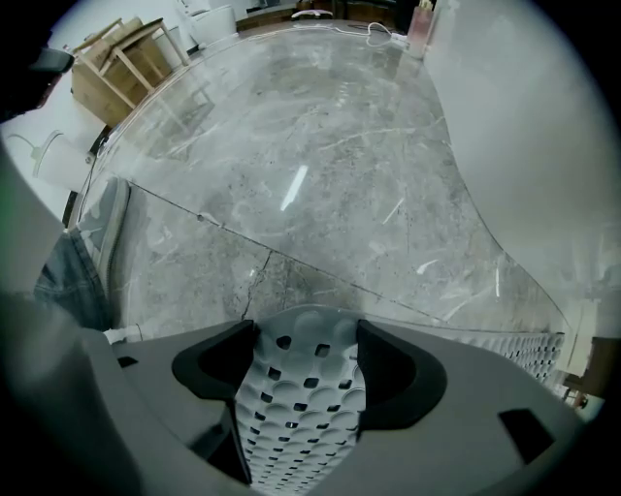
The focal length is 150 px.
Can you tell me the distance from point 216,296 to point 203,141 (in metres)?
0.200

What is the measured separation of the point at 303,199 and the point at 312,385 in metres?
0.144

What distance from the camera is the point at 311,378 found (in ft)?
0.273

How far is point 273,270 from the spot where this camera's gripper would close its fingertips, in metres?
0.043

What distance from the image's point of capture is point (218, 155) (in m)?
0.138

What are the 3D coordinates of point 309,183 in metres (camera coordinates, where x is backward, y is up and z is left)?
(-0.123, 0.059, 0.000)

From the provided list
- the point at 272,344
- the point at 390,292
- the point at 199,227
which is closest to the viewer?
the point at 272,344

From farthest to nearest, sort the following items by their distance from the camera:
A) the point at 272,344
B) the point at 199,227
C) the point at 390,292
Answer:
the point at 199,227 > the point at 390,292 > the point at 272,344

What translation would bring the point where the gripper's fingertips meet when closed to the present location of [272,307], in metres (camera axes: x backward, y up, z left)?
(-0.002, 0.009, 0.022)

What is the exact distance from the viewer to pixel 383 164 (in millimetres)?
121

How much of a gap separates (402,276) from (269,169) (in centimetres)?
15.2

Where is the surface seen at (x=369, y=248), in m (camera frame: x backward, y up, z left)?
(-0.110, 0.002, -0.047)

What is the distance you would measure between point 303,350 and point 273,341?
0.020 metres

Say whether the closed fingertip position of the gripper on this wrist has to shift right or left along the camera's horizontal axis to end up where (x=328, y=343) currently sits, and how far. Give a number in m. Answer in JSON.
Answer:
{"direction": "right", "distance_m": 0.019}

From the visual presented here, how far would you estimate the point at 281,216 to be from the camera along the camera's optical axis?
119mm

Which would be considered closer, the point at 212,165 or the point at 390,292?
the point at 390,292

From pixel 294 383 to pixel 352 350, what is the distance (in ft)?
0.152

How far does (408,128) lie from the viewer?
0.420 feet

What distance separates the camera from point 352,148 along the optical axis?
0.126 m

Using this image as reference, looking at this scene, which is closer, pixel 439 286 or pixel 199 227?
pixel 439 286

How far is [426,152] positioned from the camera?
4.77 inches

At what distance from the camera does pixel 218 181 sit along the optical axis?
0.431ft

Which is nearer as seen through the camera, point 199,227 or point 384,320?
point 384,320

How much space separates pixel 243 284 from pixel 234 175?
10.7 cm

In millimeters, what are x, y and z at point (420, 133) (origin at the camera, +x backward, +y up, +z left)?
(-126, 145, -136)

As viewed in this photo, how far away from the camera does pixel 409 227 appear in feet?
0.363

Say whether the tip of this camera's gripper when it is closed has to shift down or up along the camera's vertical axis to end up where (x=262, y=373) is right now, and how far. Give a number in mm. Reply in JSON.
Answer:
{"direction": "down", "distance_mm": 31}
